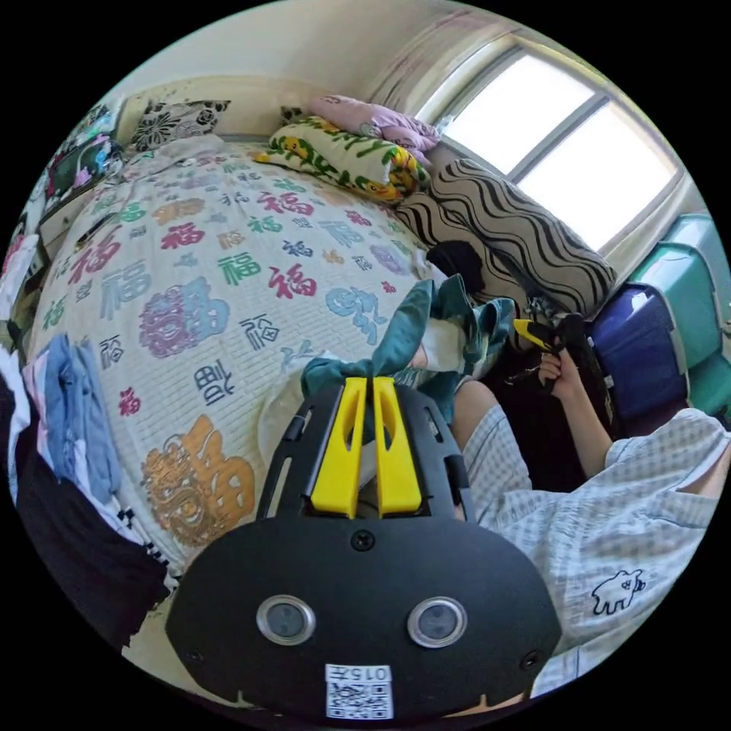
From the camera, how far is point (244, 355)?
0.37 meters

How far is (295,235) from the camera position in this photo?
583 mm

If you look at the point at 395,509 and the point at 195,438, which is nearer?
the point at 395,509

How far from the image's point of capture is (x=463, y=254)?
889 millimetres

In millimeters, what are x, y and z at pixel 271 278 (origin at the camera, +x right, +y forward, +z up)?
(-244, 475, 240)

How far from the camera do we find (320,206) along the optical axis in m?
0.75

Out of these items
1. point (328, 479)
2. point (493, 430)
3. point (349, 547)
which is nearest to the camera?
point (349, 547)

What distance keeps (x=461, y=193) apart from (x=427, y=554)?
4.667 feet

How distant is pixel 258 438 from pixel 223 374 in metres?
0.14

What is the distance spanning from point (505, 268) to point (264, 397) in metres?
1.20

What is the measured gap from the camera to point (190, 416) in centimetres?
28.7

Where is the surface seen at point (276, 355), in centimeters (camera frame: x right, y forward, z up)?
(-18.6, 40.5, 3.6)

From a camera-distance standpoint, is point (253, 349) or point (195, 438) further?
point (253, 349)

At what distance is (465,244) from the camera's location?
2.998 feet

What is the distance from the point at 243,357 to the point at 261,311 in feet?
0.40

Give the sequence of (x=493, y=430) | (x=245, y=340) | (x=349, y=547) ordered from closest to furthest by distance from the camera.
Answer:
(x=349, y=547) < (x=245, y=340) < (x=493, y=430)

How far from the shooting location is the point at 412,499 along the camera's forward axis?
6.2cm

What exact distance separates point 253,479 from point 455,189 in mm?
1504

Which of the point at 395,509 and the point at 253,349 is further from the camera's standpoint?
the point at 253,349

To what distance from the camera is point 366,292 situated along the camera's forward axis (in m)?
0.61

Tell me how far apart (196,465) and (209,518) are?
0.09 m

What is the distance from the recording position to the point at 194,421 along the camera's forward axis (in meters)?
0.29

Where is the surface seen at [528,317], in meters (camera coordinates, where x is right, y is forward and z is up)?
(0.795, 0.869, 0.282)
